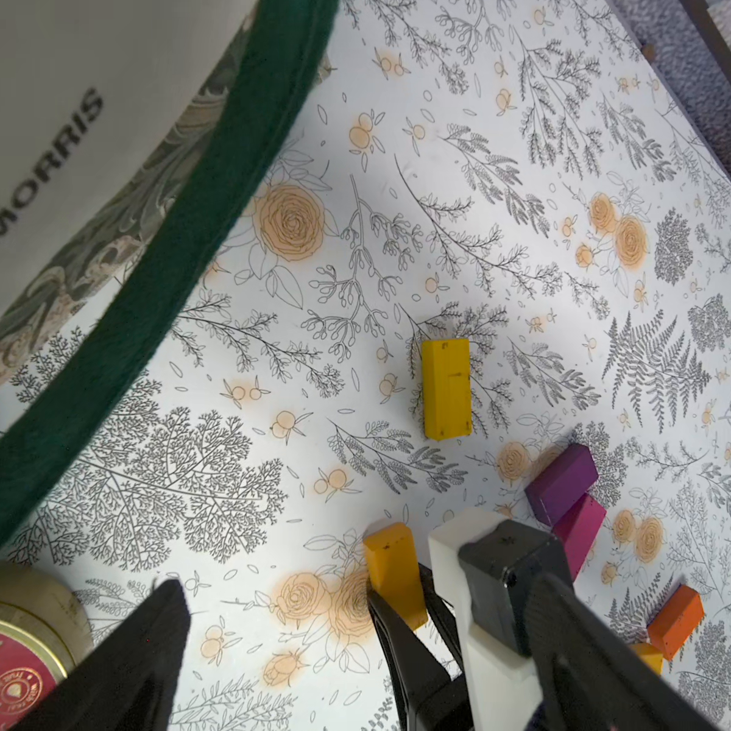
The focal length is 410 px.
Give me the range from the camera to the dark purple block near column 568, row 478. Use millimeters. 310 millimeters.
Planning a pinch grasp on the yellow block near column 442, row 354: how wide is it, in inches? Maybe 1.2 inches.
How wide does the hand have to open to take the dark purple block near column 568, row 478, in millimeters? I'd say 32 millimeters.
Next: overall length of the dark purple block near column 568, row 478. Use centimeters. I'd say 6.2 centimeters.
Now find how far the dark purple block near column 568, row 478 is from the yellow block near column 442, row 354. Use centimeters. Straight line: 14.6 centimeters.
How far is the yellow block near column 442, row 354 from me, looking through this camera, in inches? Looks like 10.1 inches.
